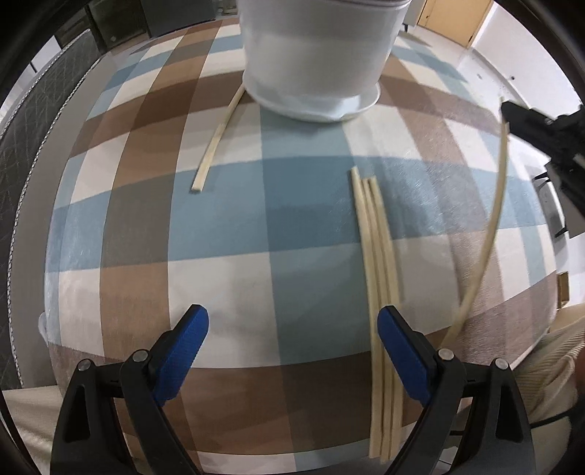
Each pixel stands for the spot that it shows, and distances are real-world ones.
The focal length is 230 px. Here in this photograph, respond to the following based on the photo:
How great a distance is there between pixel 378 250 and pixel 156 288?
137mm

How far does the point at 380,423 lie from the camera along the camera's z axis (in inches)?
4.05

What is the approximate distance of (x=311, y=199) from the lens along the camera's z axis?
0.137 metres

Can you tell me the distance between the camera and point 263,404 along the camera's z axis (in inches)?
4.18

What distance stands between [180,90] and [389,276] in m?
0.247

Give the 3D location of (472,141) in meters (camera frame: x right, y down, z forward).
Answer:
(0.199, -0.118, 0.167)

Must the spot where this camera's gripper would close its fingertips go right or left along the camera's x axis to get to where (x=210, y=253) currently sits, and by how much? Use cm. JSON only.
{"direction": "left", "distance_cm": 4.7}

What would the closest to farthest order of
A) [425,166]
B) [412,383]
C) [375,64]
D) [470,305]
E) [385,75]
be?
[412,383] → [375,64] → [470,305] → [425,166] → [385,75]

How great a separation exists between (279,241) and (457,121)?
24.6 centimetres

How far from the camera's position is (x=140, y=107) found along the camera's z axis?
0.521 feet

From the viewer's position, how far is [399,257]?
0.130m

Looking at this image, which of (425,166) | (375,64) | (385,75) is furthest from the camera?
(385,75)

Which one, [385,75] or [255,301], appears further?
[385,75]

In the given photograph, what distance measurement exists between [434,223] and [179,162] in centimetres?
18.9

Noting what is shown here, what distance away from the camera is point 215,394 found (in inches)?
4.17

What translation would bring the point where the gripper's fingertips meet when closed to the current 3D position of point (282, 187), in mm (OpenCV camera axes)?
(-5, -74, 8)

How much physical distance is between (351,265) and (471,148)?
0.197 m

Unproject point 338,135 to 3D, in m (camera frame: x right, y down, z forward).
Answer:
(0.035, -0.086, 0.152)

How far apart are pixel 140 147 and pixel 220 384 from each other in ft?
0.618

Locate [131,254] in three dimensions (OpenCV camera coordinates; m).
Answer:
(-0.108, 0.003, 0.124)

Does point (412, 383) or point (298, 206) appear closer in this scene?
point (412, 383)

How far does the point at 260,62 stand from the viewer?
0.108 meters

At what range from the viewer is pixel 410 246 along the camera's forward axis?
132 mm

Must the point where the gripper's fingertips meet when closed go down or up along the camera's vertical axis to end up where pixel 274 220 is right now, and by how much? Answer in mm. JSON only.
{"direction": "up", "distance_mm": 52}

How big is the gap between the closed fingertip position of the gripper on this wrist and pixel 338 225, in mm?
57

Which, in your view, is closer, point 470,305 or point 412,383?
point 412,383

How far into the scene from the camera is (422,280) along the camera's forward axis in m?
0.127
